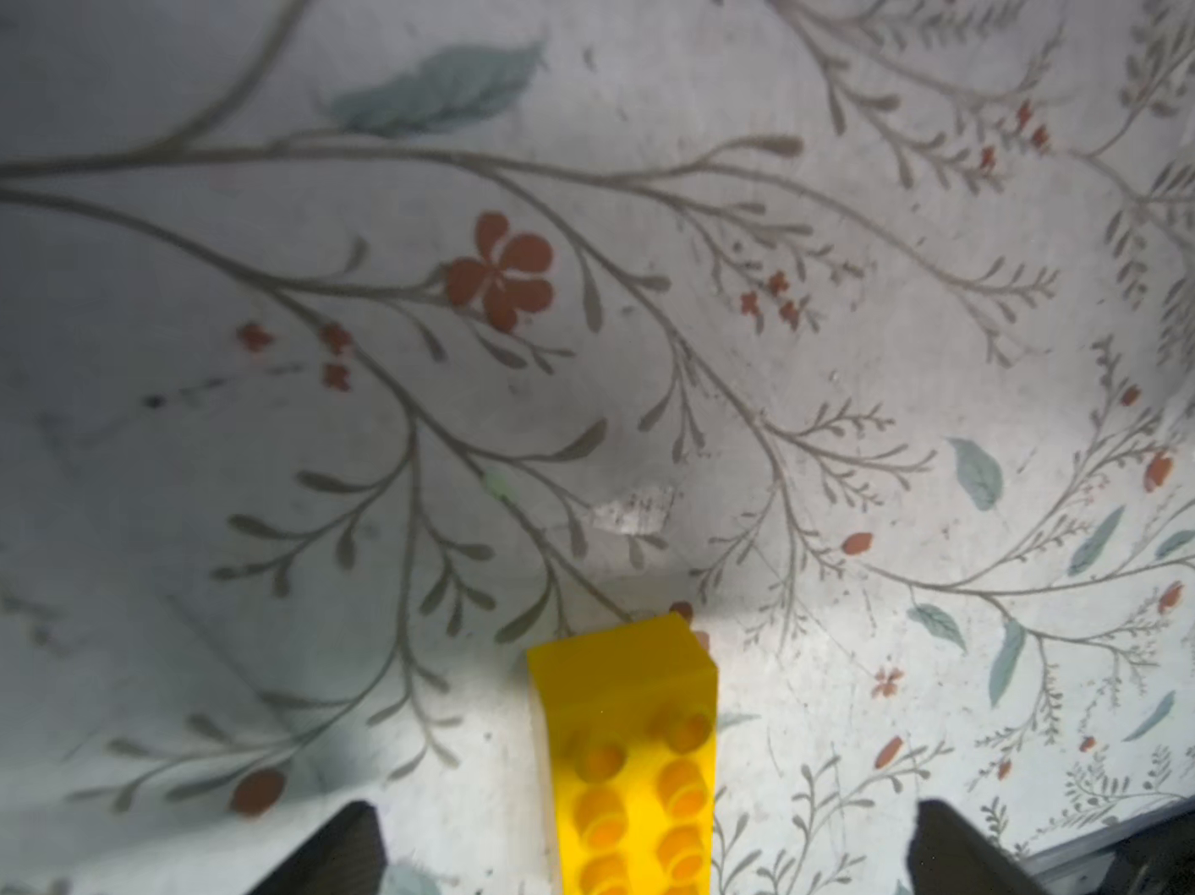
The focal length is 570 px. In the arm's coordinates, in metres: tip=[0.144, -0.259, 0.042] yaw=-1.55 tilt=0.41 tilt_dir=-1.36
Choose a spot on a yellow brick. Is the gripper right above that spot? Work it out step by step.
Yellow brick: at (630, 792)
Spot straight below the gripper: (627, 801)
Offset right in the image ≈ 0.001 m
Offset up in the image ≈ 0.001 m
Image right, in the arm's axes = (cos(yaw), sin(yaw)) = (cos(-1.55), sin(-1.55)) = (0.021, -1.000)
Image up, in the arm's axes = (-sin(yaw), cos(yaw)) = (1.000, 0.021)
Move = offset right · image right + offset up · image up = 0.001 · (0.021, -1.000) + 0.001 · (1.000, 0.021) = (0.001, -0.001) m
Target = tip + move = (0.144, -0.259) + (0.001, -0.001) = (0.145, -0.260) m
Length of the move = √(0.001² + (-0.001)²) = 0.001 m
Lined up (within 0.02 m)? 0.001 < 0.02, so yes
